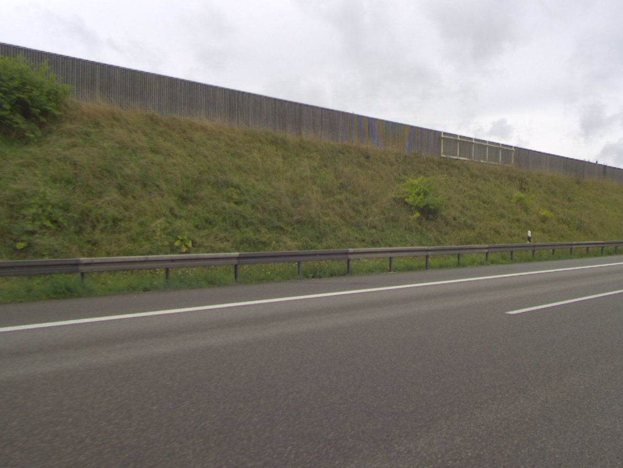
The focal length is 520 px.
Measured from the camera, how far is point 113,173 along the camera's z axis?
1868 centimetres

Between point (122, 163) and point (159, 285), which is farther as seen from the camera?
point (122, 163)

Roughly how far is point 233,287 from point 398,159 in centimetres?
2276

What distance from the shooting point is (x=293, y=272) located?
52.7 feet

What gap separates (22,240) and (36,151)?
4694mm

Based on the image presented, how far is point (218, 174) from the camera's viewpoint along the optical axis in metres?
21.4

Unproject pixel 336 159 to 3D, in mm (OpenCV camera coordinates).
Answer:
(1405, -3992, 28946)

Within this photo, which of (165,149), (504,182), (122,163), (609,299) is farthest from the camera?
(504,182)

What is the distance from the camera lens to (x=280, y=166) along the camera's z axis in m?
25.0

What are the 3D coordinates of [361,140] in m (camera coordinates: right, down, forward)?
(3.29, -5.93, 33.83)

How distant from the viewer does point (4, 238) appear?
1429 cm

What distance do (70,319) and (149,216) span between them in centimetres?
921

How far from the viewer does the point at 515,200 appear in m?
35.8

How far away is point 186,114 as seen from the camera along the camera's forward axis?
26.2 metres

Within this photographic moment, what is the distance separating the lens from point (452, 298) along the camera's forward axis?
10.5 m

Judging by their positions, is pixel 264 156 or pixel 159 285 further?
pixel 264 156

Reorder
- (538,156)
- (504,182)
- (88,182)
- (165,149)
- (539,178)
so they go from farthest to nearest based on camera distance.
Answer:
(538,156) > (539,178) > (504,182) > (165,149) > (88,182)

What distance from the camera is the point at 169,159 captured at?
21.1 m

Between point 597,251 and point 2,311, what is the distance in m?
30.2

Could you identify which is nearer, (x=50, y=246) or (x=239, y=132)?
(x=50, y=246)

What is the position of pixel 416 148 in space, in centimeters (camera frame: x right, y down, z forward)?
(763, -599, 3731)

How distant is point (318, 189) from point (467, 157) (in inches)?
812

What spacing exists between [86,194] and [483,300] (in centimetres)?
1301
